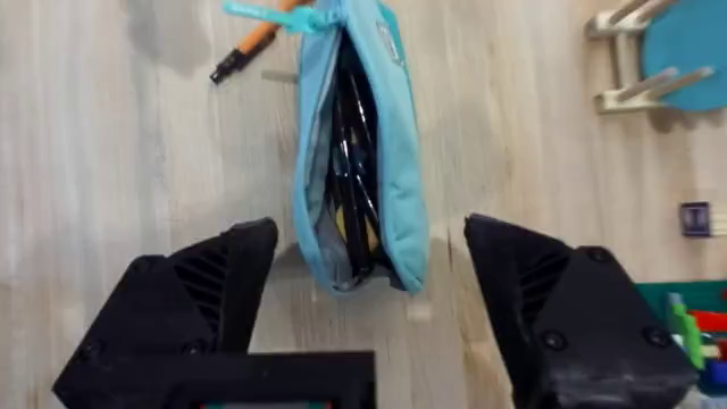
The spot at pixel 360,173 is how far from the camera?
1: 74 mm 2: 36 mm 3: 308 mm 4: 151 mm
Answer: 3
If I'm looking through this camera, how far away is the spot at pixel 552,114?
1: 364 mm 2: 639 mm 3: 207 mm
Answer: 1
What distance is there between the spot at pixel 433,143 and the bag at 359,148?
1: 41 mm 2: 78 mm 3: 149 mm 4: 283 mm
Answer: 2
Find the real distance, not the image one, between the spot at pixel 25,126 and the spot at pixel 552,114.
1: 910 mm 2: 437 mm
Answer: 2
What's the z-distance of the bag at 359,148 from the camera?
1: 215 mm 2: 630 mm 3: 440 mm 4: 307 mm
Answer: 4
